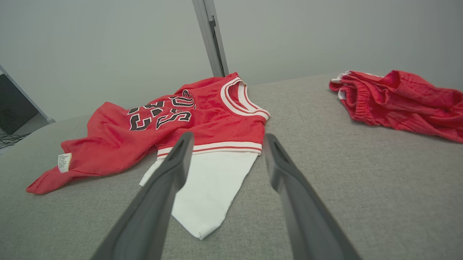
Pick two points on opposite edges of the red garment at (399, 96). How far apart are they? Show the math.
Real span ≈ 7.5 cm
Opposite edges: (393, 128), (404, 72)
Span in the image = √((404 - 393)² + (128 - 72)²) = 57 px
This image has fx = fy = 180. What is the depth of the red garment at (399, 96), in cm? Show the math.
Distance from the camera = focal length · real span / span in the image = 180 · 7.5 / 57 = 23.7 cm
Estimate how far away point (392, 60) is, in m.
0.617
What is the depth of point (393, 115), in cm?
23.0
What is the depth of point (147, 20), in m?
0.601
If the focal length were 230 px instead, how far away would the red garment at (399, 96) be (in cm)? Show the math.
Distance from the camera = focal length · real span / span in the image = 230 · 7.5 / 57 = 30.3 cm
